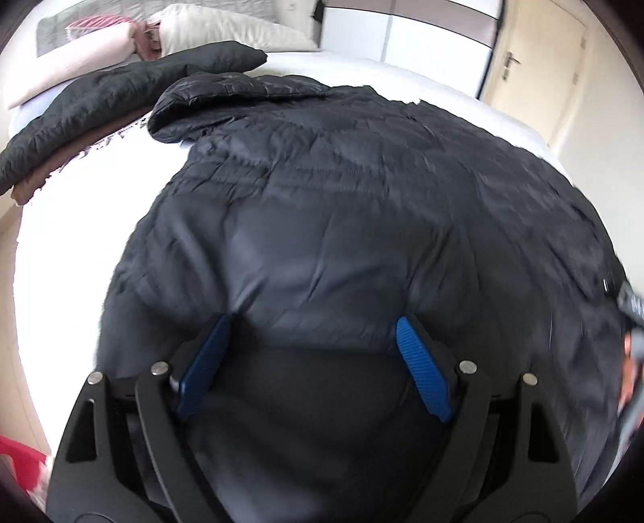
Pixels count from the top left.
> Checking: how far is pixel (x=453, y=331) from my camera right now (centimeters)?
About 11.8 centimetres.
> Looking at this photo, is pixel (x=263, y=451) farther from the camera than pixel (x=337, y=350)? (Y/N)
N.
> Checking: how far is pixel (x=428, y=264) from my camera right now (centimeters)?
About 13.6 centimetres.
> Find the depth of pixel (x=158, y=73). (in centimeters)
About 30.5 centimetres.
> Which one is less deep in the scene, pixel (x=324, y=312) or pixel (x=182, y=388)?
Pixel (x=182, y=388).
